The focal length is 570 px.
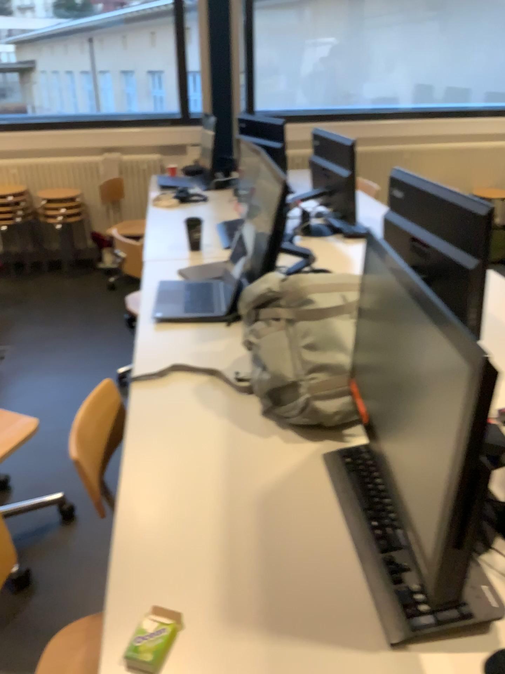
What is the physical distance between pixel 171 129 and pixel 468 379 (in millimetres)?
4442

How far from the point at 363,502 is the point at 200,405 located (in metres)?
0.51

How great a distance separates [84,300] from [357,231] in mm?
2233

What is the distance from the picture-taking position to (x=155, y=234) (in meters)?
2.81

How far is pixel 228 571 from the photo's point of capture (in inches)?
37.4

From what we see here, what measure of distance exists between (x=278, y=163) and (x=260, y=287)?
272 centimetres

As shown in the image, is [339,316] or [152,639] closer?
[152,639]

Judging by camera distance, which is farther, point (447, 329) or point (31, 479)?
point (31, 479)

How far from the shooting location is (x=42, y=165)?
177 inches

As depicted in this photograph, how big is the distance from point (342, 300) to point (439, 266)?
0.37m

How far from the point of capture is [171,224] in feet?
9.59

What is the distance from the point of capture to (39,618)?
5.52ft

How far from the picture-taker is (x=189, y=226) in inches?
105

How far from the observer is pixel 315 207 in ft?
10.6

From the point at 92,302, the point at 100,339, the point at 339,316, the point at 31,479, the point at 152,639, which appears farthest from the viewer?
the point at 92,302

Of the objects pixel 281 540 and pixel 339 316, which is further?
pixel 339 316

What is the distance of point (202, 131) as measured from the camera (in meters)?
4.64

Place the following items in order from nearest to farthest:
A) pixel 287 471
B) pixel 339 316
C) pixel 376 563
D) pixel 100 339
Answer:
1. pixel 376 563
2. pixel 287 471
3. pixel 339 316
4. pixel 100 339

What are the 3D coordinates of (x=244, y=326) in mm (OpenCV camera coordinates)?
(-17, -8, 1441)

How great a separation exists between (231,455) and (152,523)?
0.25 meters

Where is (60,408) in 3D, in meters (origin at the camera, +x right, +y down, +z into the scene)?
(-0.93, 0.38, 2.75)

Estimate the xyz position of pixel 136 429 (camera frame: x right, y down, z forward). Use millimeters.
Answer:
(-269, 233, 1328)

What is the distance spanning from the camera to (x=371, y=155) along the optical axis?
4.87 meters
